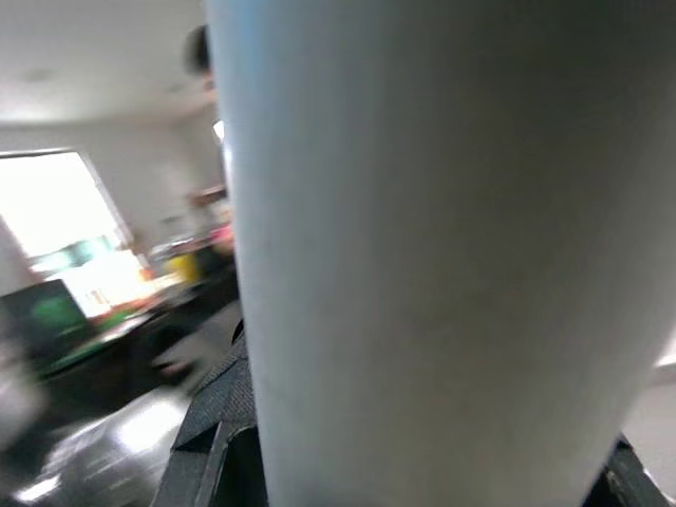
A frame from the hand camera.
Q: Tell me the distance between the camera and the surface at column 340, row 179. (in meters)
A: roughly 0.042 m
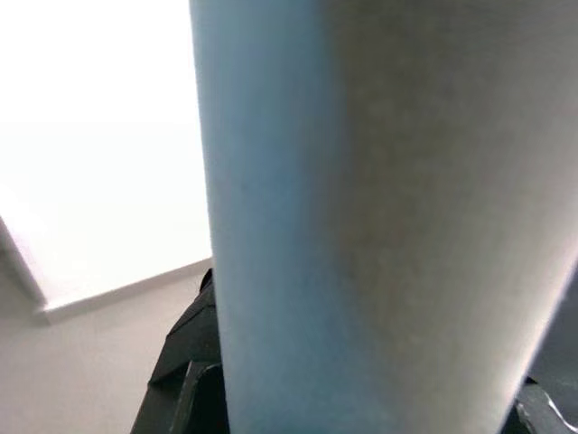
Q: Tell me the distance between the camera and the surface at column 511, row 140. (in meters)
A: roughly 0.050 m
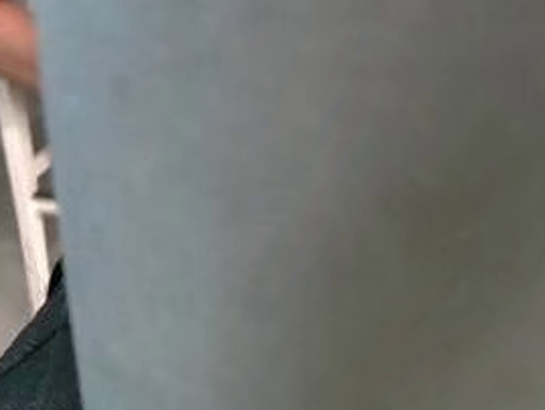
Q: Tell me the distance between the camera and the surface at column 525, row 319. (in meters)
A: roughly 0.053 m
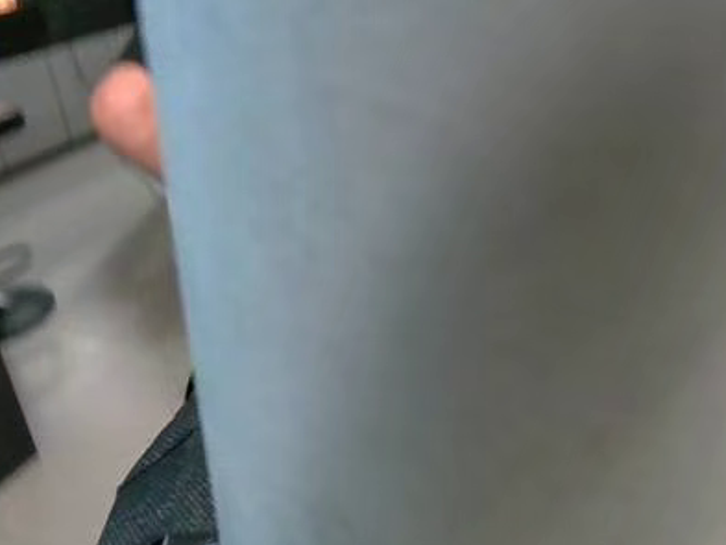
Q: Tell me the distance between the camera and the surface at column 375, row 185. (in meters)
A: roughly 0.051 m
